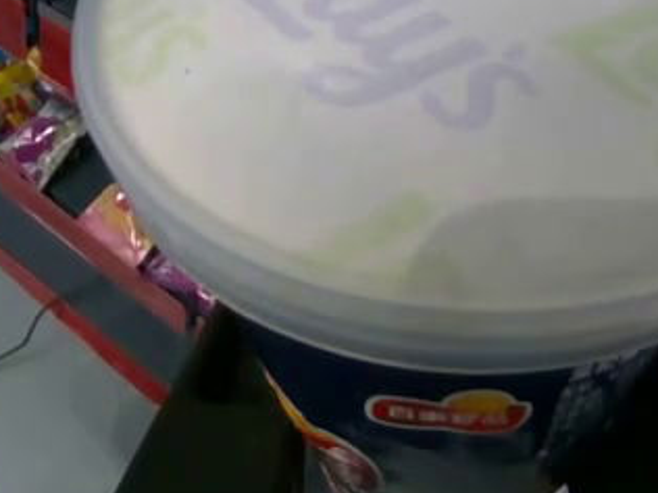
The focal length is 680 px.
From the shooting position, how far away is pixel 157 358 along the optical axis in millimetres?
1172

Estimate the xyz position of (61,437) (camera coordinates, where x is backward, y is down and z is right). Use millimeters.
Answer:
(-1212, 328, -457)

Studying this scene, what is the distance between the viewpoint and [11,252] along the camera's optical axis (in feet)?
4.258

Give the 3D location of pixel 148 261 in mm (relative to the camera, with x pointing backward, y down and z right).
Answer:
(-816, 17, -210)

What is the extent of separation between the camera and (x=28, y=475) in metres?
1.191

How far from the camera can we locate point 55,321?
1.310 meters

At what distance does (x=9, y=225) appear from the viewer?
1321mm

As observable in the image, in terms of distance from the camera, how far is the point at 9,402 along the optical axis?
125.2 centimetres

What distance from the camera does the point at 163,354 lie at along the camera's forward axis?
117.5 centimetres

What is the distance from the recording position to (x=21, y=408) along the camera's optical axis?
4.085 ft

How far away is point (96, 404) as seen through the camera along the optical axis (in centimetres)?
123.1
